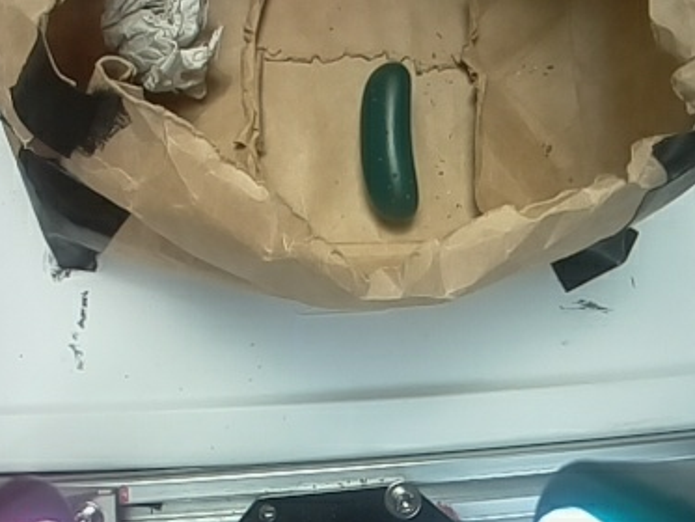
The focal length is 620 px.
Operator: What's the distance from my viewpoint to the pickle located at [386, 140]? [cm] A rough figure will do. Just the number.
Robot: 28
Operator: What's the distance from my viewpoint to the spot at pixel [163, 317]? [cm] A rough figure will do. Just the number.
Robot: 28
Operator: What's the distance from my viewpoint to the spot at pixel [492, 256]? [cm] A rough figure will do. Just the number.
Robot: 17
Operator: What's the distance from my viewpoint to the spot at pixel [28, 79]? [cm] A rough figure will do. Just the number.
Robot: 16
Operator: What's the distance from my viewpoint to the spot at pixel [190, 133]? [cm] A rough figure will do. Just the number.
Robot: 16
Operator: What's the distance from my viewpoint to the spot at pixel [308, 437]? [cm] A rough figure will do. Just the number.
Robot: 28
